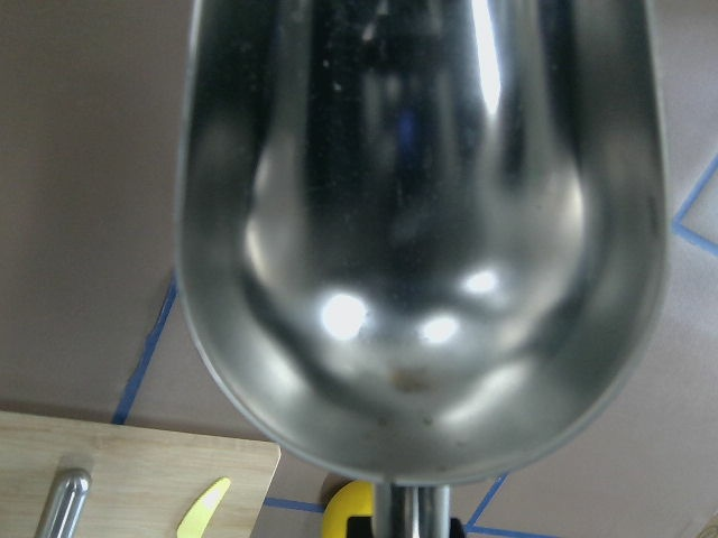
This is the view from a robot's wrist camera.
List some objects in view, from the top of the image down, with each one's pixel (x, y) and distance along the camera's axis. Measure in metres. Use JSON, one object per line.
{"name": "wooden cutting board", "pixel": [145, 482], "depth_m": 0.431}
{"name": "silver metal handle", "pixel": [67, 494], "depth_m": 0.394}
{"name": "yellow ball", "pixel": [355, 498], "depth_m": 0.491}
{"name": "silver metal handle", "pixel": [399, 511], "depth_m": 0.121}
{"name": "yellow-green plastic knife", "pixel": [194, 522], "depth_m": 0.457}

